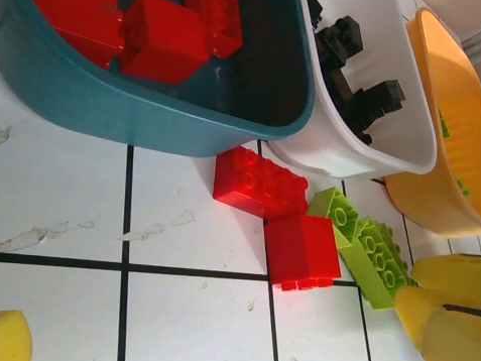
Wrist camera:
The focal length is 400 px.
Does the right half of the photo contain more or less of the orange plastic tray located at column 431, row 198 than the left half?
more

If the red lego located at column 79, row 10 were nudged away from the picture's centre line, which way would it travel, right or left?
left

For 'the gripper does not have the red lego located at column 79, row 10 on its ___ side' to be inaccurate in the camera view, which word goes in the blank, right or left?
left

